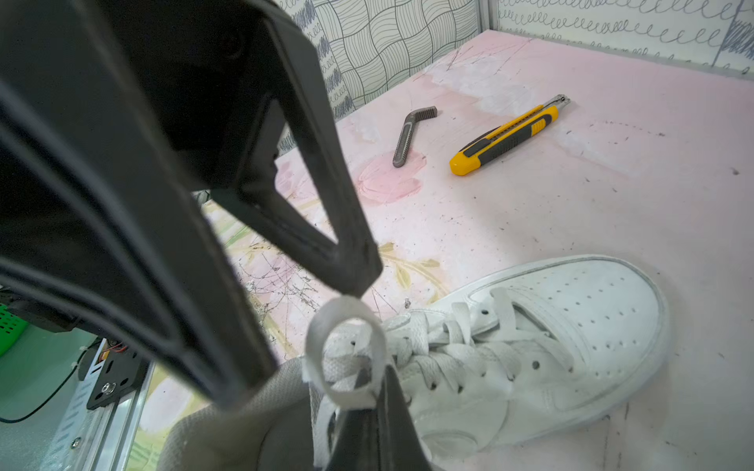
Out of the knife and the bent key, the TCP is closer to the knife.
